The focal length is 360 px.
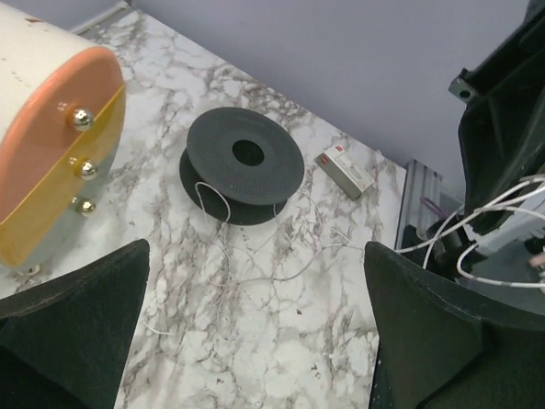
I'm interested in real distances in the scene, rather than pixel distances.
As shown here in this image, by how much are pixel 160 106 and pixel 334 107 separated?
392 millimetres

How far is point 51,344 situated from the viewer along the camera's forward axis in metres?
0.08

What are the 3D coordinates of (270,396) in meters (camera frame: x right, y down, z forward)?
(-0.002, 0.248, 0.461)

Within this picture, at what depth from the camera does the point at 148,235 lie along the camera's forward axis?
1.691 ft

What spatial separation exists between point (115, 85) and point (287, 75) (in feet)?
1.63

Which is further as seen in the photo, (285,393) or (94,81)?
(285,393)

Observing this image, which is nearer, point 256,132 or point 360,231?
point 256,132

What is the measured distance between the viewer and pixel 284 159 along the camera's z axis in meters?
0.61

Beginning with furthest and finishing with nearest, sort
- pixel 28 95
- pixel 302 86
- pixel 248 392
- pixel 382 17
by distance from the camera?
pixel 302 86 → pixel 382 17 → pixel 248 392 → pixel 28 95

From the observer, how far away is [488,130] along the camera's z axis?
0.713 feet

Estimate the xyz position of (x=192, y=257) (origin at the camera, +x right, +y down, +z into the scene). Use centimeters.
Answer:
(-11.6, 7.7, 52.3)

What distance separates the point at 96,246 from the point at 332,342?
1.183 feet

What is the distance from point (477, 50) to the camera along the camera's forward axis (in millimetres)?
653

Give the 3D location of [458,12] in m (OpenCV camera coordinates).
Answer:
(0.325, -0.336, 0.623)

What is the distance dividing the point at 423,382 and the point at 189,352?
1.355 ft

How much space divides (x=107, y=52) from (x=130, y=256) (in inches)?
11.90

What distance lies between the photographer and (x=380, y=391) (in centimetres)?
52.3

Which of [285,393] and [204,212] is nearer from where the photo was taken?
[285,393]

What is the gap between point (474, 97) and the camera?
22.4 centimetres

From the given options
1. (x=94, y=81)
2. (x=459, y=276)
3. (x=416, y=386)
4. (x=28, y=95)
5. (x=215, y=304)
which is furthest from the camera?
(x=459, y=276)

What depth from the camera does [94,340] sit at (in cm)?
10.2

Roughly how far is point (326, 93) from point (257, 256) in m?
0.44

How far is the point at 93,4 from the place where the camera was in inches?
27.73
